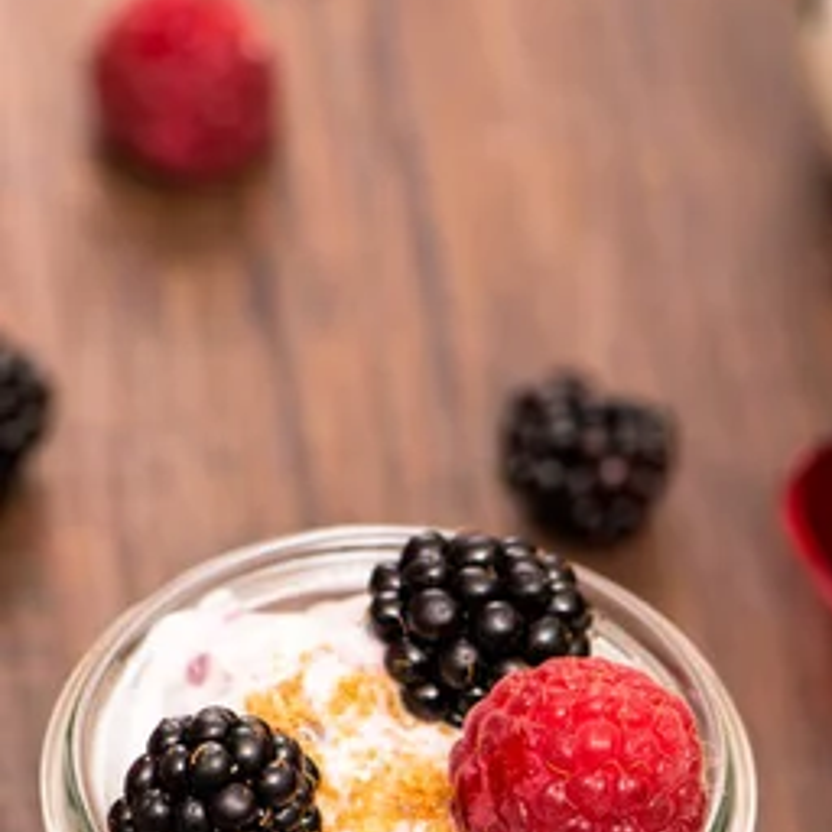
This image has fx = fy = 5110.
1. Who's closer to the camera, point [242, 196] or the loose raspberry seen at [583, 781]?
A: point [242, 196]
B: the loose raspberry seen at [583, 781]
B
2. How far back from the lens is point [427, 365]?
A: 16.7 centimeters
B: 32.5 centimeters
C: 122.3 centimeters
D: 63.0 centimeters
D
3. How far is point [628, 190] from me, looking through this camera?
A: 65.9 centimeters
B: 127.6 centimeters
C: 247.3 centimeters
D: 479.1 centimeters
A
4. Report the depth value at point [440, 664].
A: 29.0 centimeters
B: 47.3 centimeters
B
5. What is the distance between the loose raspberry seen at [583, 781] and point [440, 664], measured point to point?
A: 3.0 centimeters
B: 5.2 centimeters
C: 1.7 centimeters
A
